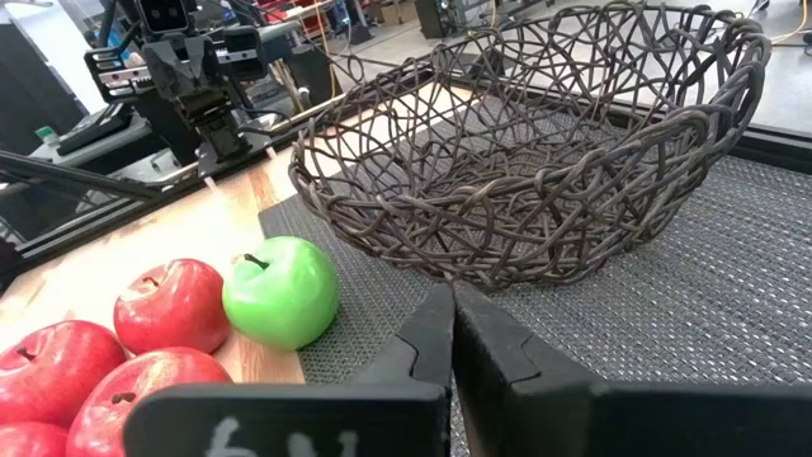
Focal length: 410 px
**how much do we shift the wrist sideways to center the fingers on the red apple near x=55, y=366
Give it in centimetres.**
24.6 centimetres left.

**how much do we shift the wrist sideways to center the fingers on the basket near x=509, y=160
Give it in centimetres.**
8.3 centimetres right.

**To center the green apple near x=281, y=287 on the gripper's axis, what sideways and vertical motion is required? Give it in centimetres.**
9.6 centimetres left / 7.4 centimetres down.

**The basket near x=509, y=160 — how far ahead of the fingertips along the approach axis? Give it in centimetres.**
30.0 centimetres.

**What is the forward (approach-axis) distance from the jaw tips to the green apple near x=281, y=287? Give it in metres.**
0.143 metres.

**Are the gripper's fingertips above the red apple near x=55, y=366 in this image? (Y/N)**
Y.

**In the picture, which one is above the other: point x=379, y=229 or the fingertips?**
Point x=379, y=229.

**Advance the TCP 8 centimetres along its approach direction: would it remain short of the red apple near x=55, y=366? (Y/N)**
Y.

